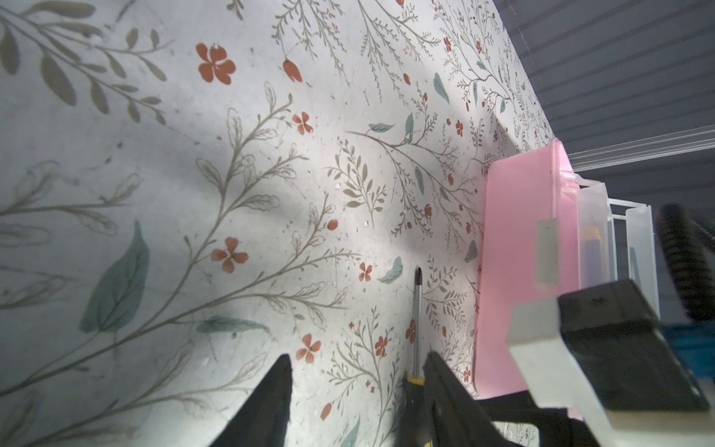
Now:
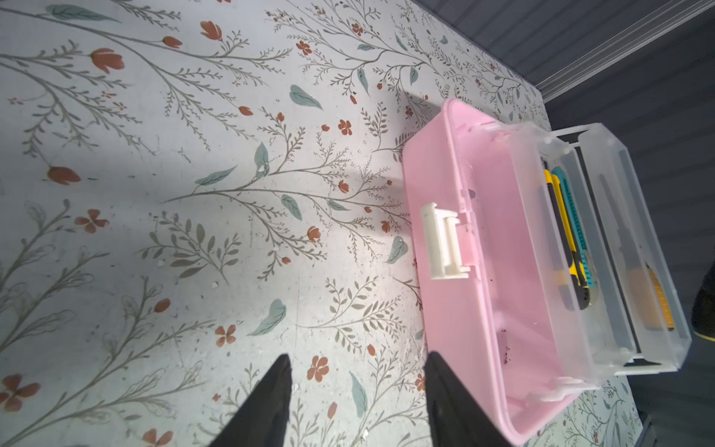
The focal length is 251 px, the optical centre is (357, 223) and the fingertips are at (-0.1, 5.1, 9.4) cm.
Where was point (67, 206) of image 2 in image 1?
[290, 100]
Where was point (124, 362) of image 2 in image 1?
[302, 263]
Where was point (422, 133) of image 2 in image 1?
[519, 158]
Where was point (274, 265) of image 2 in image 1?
[402, 226]
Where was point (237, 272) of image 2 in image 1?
[380, 220]
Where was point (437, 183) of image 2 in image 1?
[528, 207]
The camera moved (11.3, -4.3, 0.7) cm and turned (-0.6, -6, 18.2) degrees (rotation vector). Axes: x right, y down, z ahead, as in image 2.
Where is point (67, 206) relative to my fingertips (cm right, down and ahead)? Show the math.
Same point in image 1: (290, 100)
Lens distortion: small
With the camera's turn undone = (290, 100) rotated by (0.6, 6, -18.2) degrees = (283, 123)
Parallax in x = 283 - 67 = 216 px
Pixels from centre = 283 - 357 = -74 px
Depth = (focal length * move right - pixels from centre * move ahead) / parallax = (251 * 11.3 - (-74) * 0.7) / 216 = (2836.3 - (-51.8)) / 216 = 2888.1 / 216 = 13.4 cm
Right of the camera = (x - centre x) * depth / focal length = (67 - 357) * 13.4 / 251 = -15.5 cm
Down from the camera = (y - centre y) * depth / focal length = (206 - 223) * 13.4 / 251 = -0.9 cm
Offset = (right, down, depth) - fingertips = (-15.5, -0.9, 13.4) - (-0.1, 5.1, 9.4) = (-15.4, -6.0, 4.0) cm
If I closed now, would that point be between the fingertips? no
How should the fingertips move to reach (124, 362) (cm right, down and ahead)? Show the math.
Same point in image 1: (302, 263)
Lens distortion: small
With the camera's turn undone = (302, 263) rotated by (0.6, 6, -18.2) degrees = (343, 271)
Parallax in x = 343 - 124 = 219 px
Pixels from centre = 343 - 357 = -14 px
Depth = (focal length * move right - pixels from centre * move ahead) / parallax = (251 * 11.3 - (-14) * 0.7) / 219 = (2836.3 - (-9.8)) / 219 = 2846.1 / 219 = 13.0 cm
Right of the camera: about -12.1 cm
Down from the camera: about 6.7 cm
Offset = (right, down, depth) - fingertips = (-12.1, 6.7, 13.0) - (-0.1, 5.1, 9.4) = (-12.0, 1.6, 3.6) cm
If I closed now, would that point be between the fingertips? no
